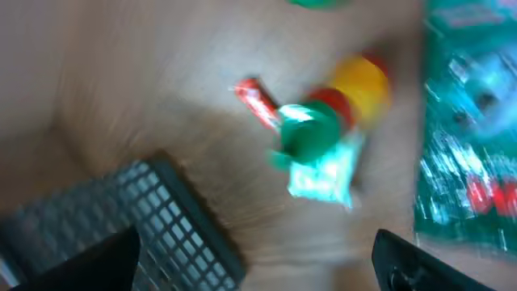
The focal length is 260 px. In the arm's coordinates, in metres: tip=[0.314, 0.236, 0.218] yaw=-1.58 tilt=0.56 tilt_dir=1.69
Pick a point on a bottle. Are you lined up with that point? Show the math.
Bottle: pixel (311, 130)
Spot straight below the gripper: (354, 115)
Error right in the picture: about -0.022 m
Error up in the picture: about -0.006 m
Picture right, in the arm's axes = (cos(yaw), sin(yaw)) = (cos(-1.58), sin(-1.58)) = (-0.009, -1.000)
Picture up, in the arm's axes = (-sin(yaw), cos(yaw)) = (1.000, -0.009)
Move = error right * picture right + error up * picture up = -0.022 * (-0.009, -1.000) + (-0.006) * (1.000, -0.009) = (-0.006, 0.022) m
New position = tip + move = (0.314, 0.236) + (-0.006, 0.022) = (0.308, 0.258) m
Length of the move = sqrt((-0.006)^2 + 0.022^2) = 0.023 m
Lined up (within 0.02 m)? 0.023 >= 0.02, so no
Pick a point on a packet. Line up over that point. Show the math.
Packet: pixel (323, 173)
Spot straight below the gripper: (354, 115)
Error right in the picture: about -0.031 m
Error up in the picture: about -0.096 m
Picture right, in the arm's axes = (cos(yaw), sin(yaw)) = (cos(-1.58), sin(-1.58)) = (-0.009, -1.000)
Picture up, in the arm's axes = (-sin(yaw), cos(yaw)) = (1.000, -0.009)
Move = error right * picture right + error up * picture up = -0.031 * (-0.009, -1.000) + (-0.096) * (1.000, -0.009) = (-0.096, 0.032) m
New position = tip + move = (0.314, 0.236) + (-0.096, 0.032) = (0.218, 0.268) m
Length of the move = sqrt((-0.096)^2 + 0.032^2) = 0.101 m
Already lined up (within 0.02 m)? 0.101 >= 0.02, so no
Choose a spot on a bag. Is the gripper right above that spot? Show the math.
Bag: pixel (468, 145)
Spot straight below the gripper: (354, 115)
Error right in the picture: about 0.088 m
Error up in the picture: about -0.035 m
Picture right, in the arm's axes = (cos(yaw), sin(yaw)) = (cos(-1.58), sin(-1.58)) = (-0.009, -1.000)
Picture up, in the arm's axes = (-sin(yaw), cos(yaw)) = (1.000, -0.009)
Move = error right * picture right + error up * picture up = 0.088 * (-0.009, -1.000) + (-0.035) * (1.000, -0.009) = (-0.036, -0.088) m
New position = tip + move = (0.314, 0.236) + (-0.036, -0.088) = (0.278, 0.148) m
Length of the move = sqrt((-0.036)^2 + (-0.088)^2) = 0.095 m
Lined up (within 0.02 m)? 0.095 >= 0.02, so no
